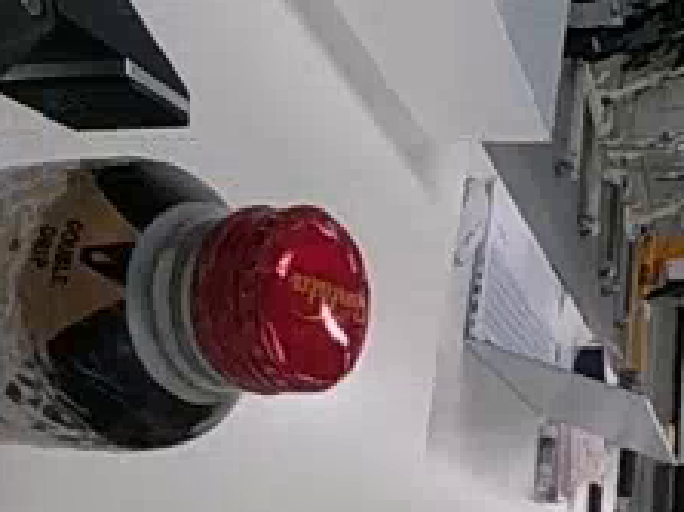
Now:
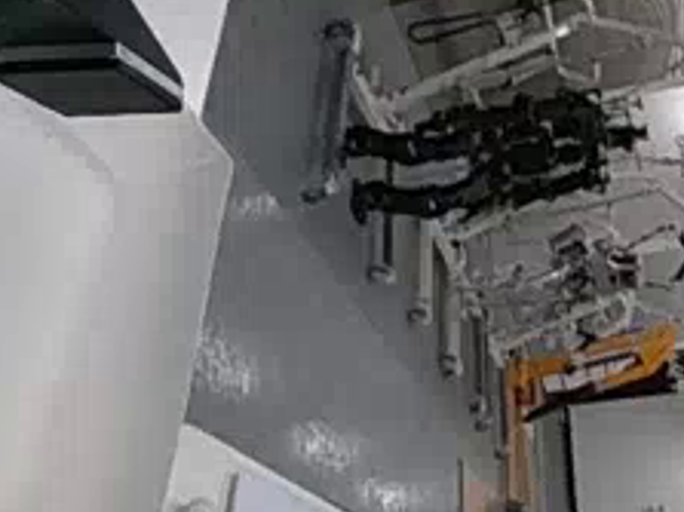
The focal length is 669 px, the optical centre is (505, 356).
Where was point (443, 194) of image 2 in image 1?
[609, 36]
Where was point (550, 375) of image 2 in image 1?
[677, 258]
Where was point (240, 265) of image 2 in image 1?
hidden
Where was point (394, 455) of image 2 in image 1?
hidden
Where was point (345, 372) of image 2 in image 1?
hidden
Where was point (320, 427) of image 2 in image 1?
hidden
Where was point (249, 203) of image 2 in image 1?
hidden
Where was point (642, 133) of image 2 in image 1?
out of view
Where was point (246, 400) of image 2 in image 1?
hidden
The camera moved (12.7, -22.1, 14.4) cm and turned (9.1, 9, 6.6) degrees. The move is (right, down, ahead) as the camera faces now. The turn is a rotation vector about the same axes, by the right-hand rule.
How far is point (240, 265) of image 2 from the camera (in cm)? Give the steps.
Same point in image 1: hidden, so can't triangulate
Depth by eye ≈ 215.3 cm
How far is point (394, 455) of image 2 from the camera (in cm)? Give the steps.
Same point in image 1: hidden, so can't triangulate
Depth by eye ≈ 319.5 cm
